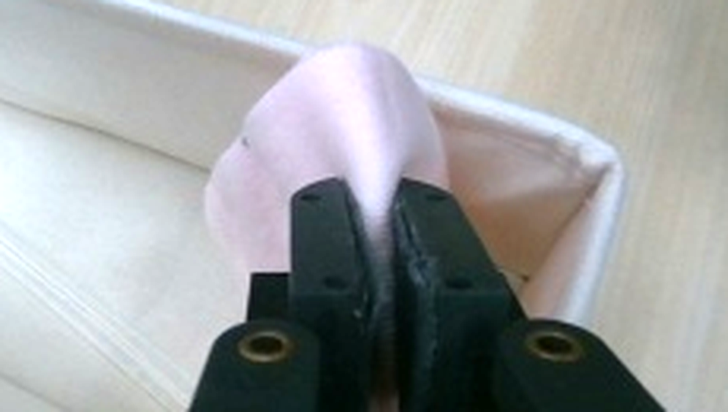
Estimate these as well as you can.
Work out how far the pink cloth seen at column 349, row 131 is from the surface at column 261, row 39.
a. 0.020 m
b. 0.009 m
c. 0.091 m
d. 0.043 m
d.
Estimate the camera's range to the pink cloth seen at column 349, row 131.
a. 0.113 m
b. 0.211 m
a.
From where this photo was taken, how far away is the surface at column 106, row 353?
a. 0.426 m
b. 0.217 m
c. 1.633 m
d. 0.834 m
b.
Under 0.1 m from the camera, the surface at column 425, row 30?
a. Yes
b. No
b.
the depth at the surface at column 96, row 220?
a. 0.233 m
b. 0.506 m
a.
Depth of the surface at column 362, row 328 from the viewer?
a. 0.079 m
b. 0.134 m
a.
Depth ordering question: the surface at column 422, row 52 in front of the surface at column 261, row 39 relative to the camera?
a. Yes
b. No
b.
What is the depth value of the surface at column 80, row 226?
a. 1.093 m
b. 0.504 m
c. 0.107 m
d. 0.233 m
d.
